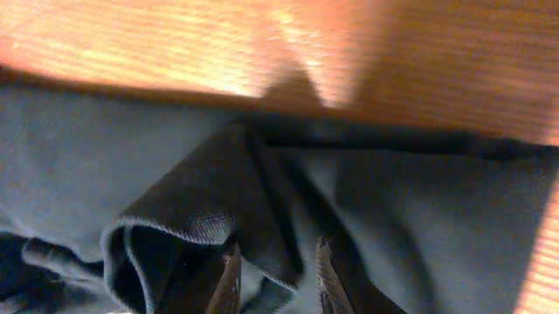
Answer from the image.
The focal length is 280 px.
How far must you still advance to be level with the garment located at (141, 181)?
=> 50 millimetres
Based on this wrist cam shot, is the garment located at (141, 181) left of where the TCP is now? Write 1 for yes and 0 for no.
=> 1
